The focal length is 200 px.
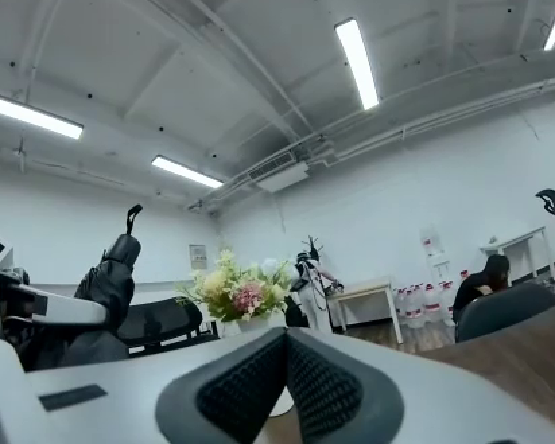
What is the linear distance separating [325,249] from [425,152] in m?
2.27

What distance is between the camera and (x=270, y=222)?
13.363 ft

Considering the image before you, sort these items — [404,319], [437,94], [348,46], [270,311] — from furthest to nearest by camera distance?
[437,94]
[404,319]
[348,46]
[270,311]

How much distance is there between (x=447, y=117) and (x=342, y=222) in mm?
2320

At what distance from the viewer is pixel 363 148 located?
2.85m

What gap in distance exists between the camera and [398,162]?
2.89 meters

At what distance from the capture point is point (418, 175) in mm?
2687

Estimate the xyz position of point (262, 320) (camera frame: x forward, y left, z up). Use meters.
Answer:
(0.412, 0.035, -0.212)

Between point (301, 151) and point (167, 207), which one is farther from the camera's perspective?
point (167, 207)

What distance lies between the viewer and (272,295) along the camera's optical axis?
414 millimetres

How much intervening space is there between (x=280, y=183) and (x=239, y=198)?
133.0 cm

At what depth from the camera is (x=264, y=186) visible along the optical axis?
3654mm

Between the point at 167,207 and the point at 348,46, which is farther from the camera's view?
the point at 167,207

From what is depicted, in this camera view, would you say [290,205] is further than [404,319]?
Yes

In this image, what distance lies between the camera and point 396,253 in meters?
2.70

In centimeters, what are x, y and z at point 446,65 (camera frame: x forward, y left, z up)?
(224.2, -272.6, 261.5)

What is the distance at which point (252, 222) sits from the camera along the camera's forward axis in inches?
169.68

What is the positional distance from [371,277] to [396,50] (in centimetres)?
335.6

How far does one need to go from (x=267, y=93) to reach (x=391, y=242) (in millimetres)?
2782

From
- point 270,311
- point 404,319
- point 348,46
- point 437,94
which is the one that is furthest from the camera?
point 437,94

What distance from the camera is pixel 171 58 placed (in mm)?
1658

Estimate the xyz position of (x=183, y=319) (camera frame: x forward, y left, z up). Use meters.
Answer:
(0.684, 0.350, -0.359)

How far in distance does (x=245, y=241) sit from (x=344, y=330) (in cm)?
258.3
